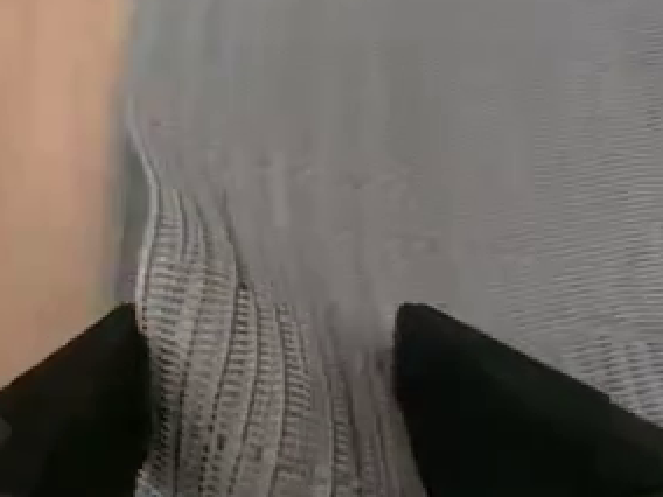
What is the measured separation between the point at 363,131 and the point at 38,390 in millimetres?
81

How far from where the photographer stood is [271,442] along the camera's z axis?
0.11m

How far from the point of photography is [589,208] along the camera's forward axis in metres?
0.15

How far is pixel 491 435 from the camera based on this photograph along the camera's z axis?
8.3cm

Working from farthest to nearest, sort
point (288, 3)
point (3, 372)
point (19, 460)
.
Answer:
point (288, 3), point (3, 372), point (19, 460)

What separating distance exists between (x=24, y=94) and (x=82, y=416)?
71mm

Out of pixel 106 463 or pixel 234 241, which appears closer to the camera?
pixel 106 463

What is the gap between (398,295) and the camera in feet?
0.44

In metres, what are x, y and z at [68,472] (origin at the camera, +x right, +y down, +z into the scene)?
(-0.023, 0.020, 0.064)

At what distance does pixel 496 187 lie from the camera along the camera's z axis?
5.66 inches

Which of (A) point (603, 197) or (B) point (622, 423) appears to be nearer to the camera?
(B) point (622, 423)

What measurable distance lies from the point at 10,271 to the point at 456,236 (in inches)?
3.02

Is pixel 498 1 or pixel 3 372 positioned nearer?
pixel 3 372

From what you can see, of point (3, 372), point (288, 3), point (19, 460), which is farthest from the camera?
point (288, 3)

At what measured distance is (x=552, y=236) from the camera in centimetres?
14.5

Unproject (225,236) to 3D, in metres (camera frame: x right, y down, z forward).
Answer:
(-0.018, -0.002, 0.122)

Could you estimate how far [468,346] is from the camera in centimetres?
9.4

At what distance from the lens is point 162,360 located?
0.11 m

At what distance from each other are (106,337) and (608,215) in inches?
3.90

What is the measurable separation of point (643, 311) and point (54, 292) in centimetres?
10.3

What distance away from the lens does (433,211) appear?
0.14 m

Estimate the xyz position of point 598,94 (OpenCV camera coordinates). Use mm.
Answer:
(50, -30, 154)

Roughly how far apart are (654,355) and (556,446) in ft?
0.27
